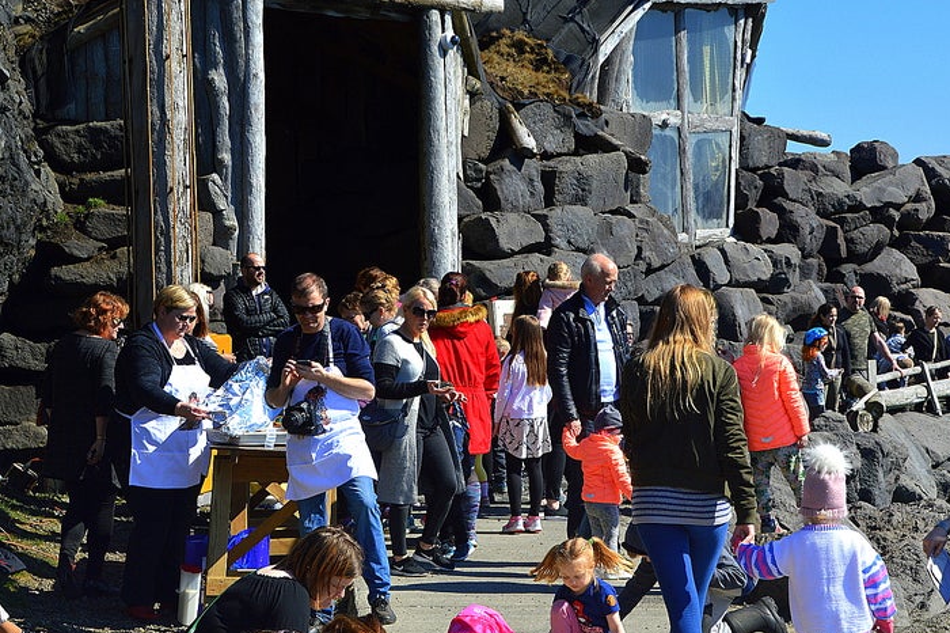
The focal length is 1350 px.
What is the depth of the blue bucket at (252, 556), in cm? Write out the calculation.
Edges: (226, 545), (270, 545)
Real span: about 23.7 cm
Span in pixels = 270 - 226 = 44 px
Distance from the camera = focal length * real span / span in pixels = 1350 * 23.7 / 44 = 727.2 cm
